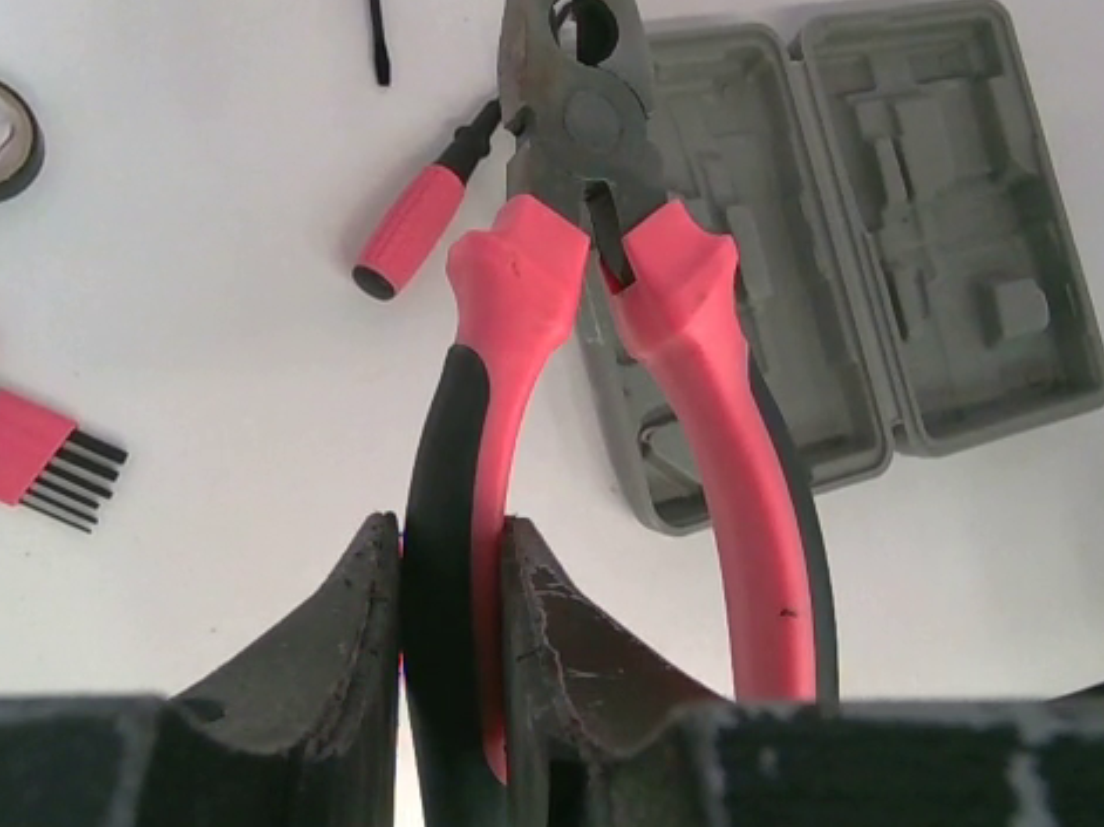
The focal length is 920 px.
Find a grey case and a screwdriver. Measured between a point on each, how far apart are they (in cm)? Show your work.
Grey case: pixel (873, 165), depth ≈ 41.2 cm
Screwdriver: pixel (425, 207), depth ≈ 34.6 cm
Difference in the image plane ≈ 20.4 cm
Depth difference = 41.2 - 34.6 = 6.6 cm
Distance = sqrt(difference in the image plane^2 + depth difference^2) = sqrt(20.4^2 + 6.6^2) = 21.4 cm
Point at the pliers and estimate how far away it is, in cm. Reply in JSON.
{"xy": [577, 106], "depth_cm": 14.9}
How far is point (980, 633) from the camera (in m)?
0.418
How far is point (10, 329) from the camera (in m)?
0.319
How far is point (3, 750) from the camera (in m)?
0.033
